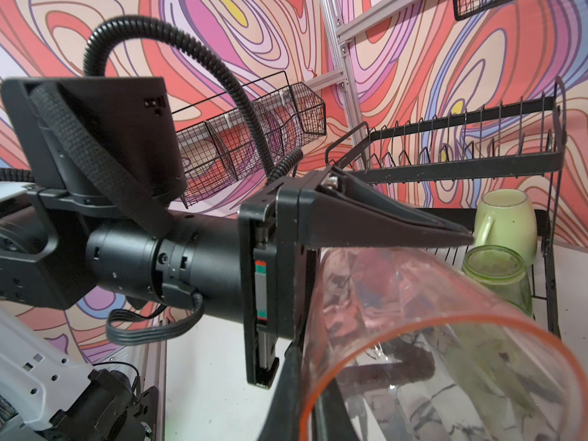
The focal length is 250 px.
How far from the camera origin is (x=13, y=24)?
0.449 meters

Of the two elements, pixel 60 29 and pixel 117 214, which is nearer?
pixel 117 214

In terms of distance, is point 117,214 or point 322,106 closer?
point 117,214

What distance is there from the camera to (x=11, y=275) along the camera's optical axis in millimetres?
138

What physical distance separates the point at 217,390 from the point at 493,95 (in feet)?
2.326

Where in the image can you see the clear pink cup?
(402, 291)

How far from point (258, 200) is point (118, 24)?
83 millimetres

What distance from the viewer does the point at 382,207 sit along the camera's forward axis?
12.8 centimetres

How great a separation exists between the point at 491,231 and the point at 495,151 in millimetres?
214

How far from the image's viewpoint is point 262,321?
118 mm

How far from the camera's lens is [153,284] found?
136mm

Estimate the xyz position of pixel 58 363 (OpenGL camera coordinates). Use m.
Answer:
(-0.289, -0.164, -0.313)

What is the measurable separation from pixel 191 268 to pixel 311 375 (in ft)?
0.280

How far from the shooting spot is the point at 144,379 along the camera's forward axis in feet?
1.689

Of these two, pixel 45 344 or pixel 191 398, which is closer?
pixel 45 344

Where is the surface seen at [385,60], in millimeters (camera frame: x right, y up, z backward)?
(231, 377, -614)

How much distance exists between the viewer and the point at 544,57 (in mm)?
373

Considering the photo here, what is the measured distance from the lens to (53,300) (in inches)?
5.59
